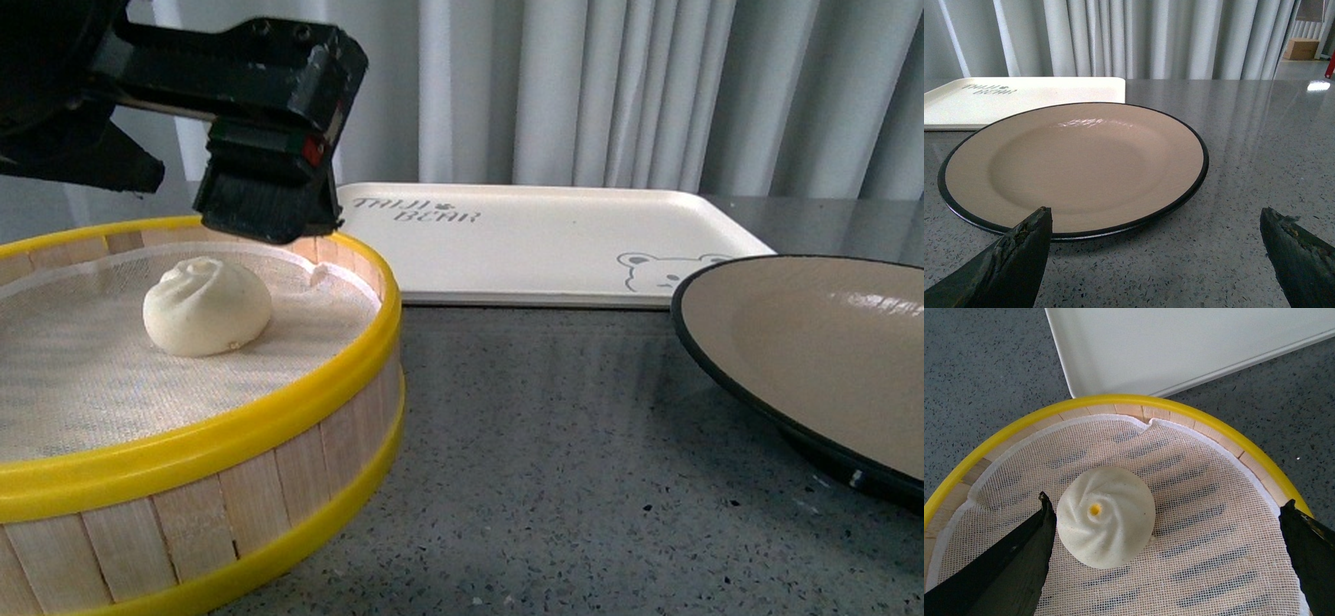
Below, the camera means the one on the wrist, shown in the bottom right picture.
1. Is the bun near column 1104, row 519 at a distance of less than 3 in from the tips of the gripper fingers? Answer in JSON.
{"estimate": true}
